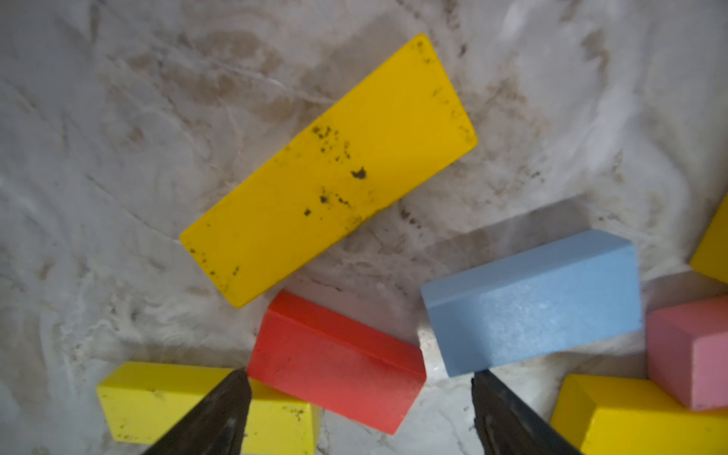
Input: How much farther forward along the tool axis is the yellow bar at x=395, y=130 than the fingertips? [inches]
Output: That'd be 0.5 in.
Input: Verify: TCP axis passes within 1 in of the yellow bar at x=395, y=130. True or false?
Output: False
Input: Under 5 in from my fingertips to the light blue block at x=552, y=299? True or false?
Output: True
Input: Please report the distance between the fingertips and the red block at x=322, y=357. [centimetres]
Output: It measures 1.7 cm.
